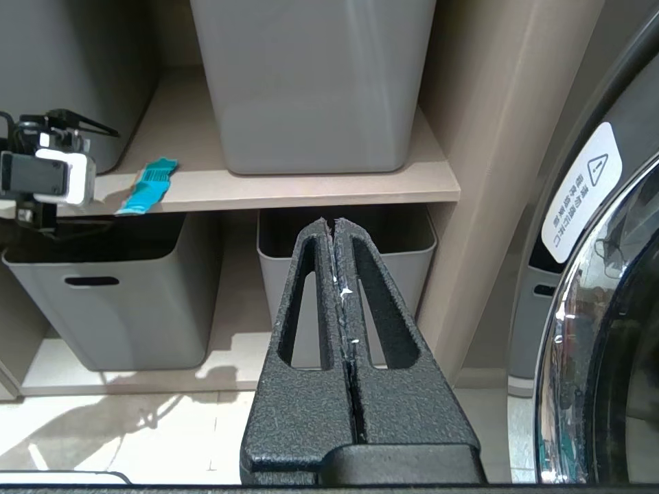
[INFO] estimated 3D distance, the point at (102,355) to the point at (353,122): 0.618m
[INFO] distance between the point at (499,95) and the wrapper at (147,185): 0.420m
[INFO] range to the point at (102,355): 0.783m
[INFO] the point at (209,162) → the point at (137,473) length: 0.547m
